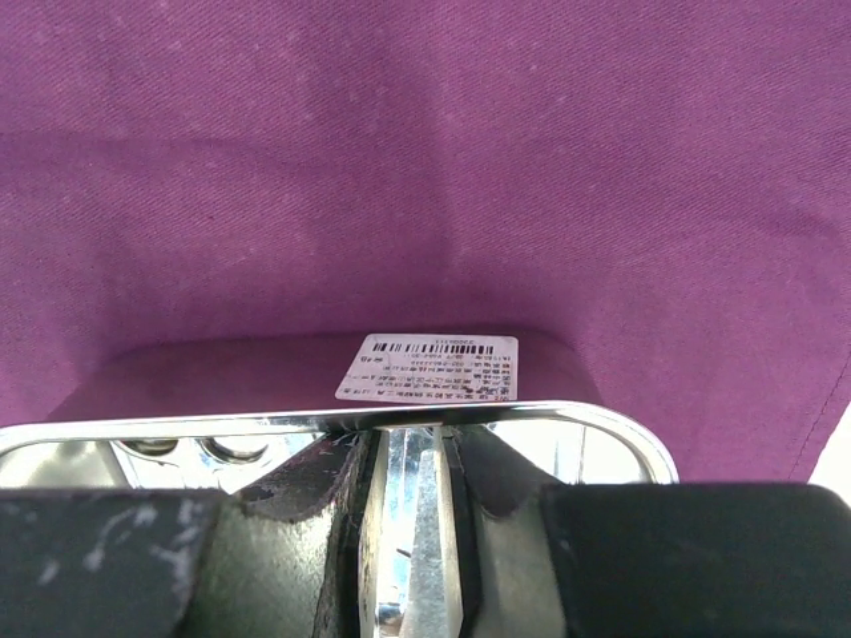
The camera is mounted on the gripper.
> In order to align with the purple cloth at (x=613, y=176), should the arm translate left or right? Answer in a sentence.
That's right.
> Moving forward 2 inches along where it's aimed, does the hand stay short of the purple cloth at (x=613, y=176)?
no
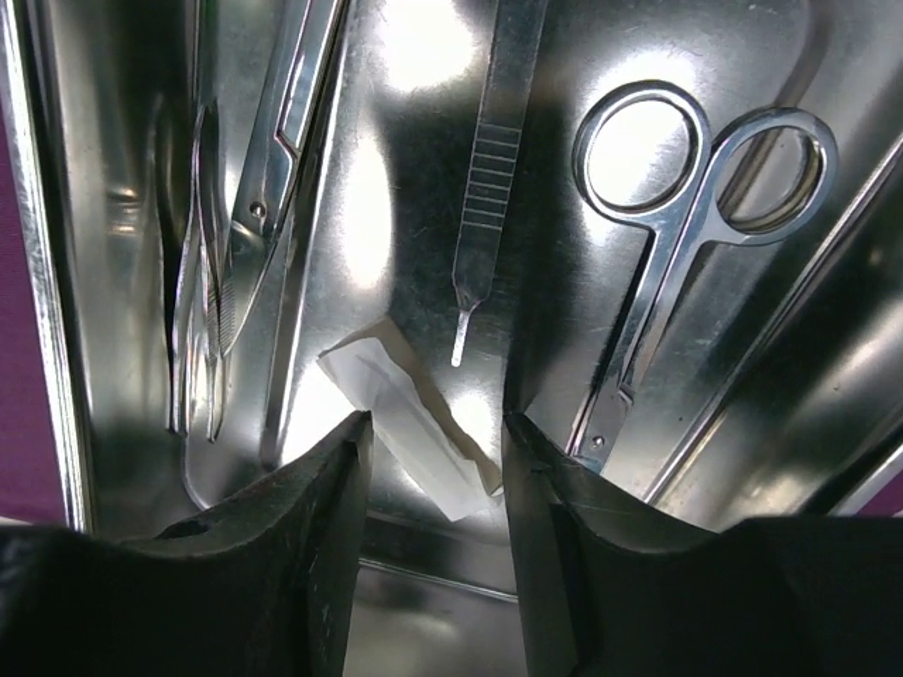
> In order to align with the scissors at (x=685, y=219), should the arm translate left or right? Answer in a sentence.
That's right.
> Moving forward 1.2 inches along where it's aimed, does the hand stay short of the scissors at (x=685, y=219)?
no
